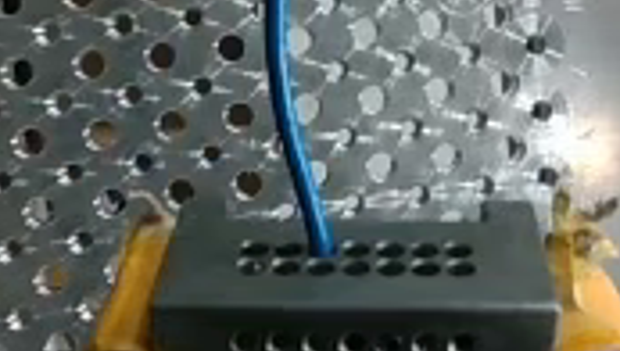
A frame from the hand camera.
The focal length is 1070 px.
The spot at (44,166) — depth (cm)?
31.0 cm.
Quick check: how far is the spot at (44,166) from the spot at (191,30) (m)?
0.057 m.
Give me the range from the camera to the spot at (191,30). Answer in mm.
310 mm.
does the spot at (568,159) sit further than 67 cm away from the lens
No.
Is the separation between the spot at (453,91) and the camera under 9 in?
No.
